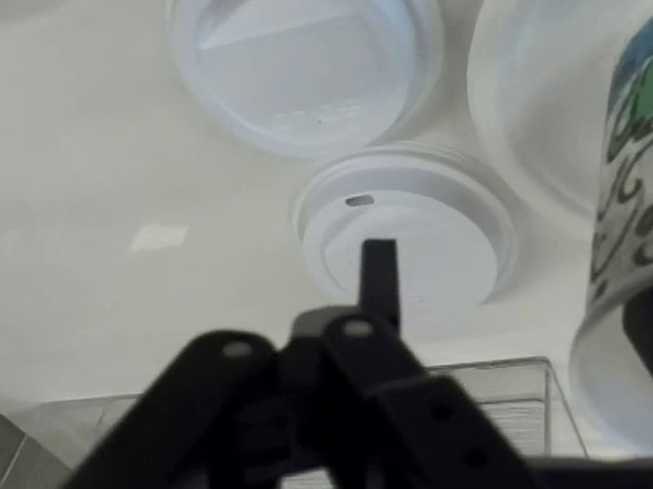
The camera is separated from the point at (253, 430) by 11cm.
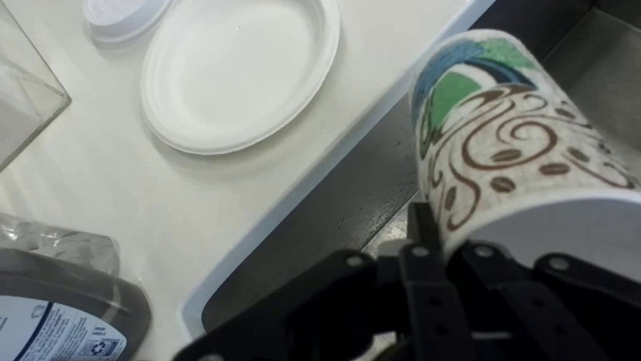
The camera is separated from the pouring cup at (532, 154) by 13cm.
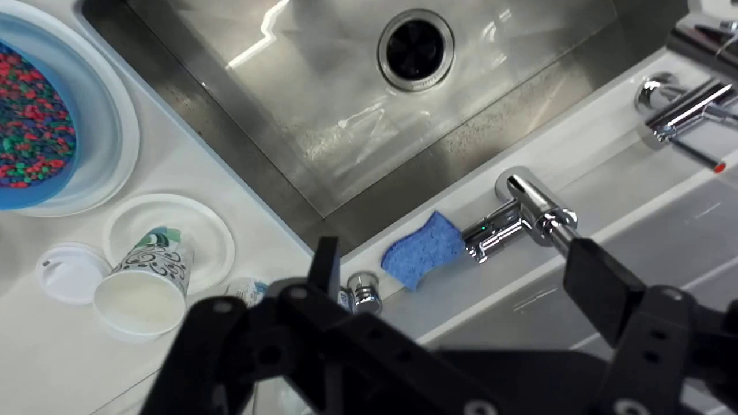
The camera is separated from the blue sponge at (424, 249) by 58cm.
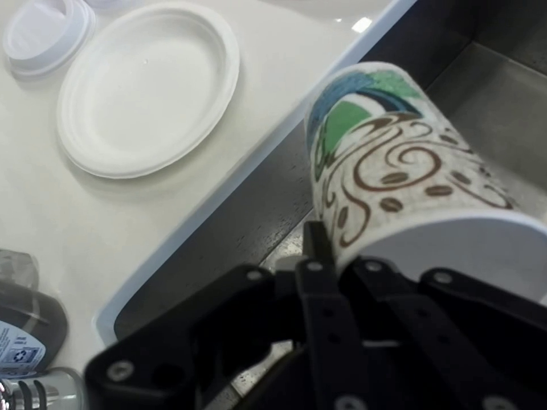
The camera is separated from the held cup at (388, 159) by 14cm.
